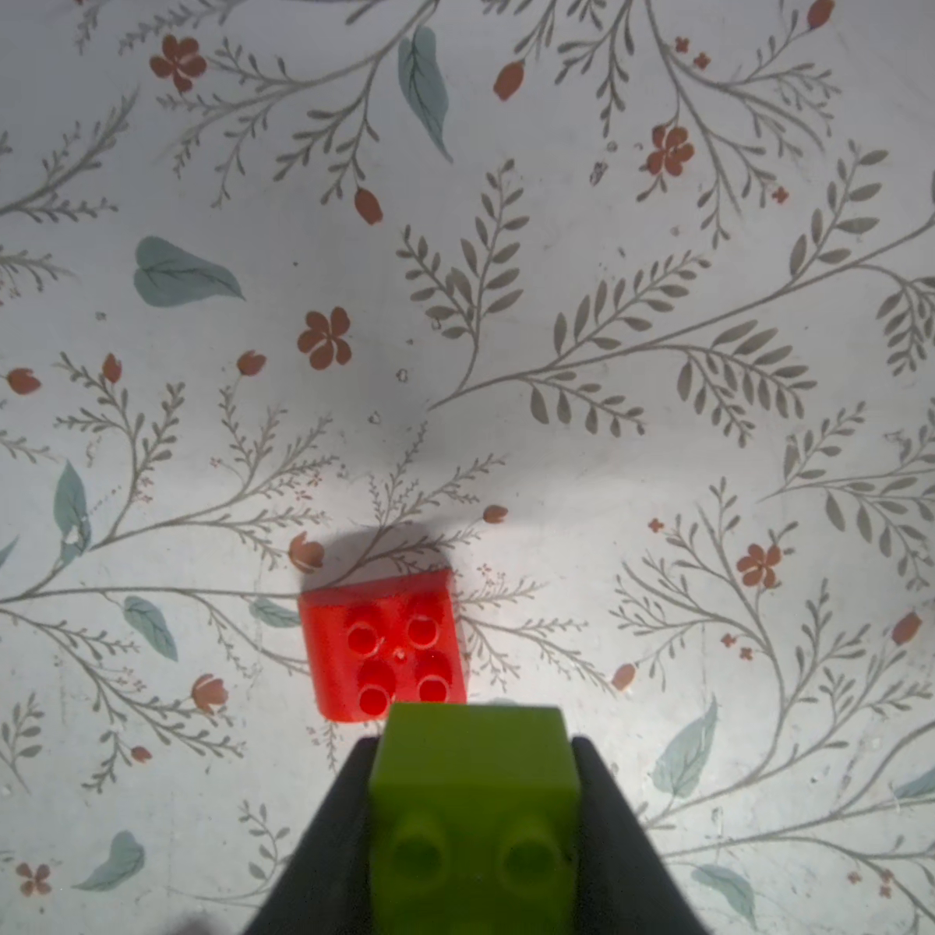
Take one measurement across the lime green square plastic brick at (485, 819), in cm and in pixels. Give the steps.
Actual size ≈ 3.0 cm
Edge pixels: (371, 819), (577, 819)
Size in the image = 577 - 371 = 206 px
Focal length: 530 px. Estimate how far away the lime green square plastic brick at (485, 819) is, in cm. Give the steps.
Depth = focal length · actual size / size in the image = 530 · 3.0 / 206 = 7.7 cm
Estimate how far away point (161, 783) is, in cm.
17.0
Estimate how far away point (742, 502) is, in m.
0.155
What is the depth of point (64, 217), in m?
0.153
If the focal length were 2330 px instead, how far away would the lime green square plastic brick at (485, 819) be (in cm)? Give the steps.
Depth = focal length · actual size / size in the image = 2330 · 3.0 / 206 = 33.9 cm
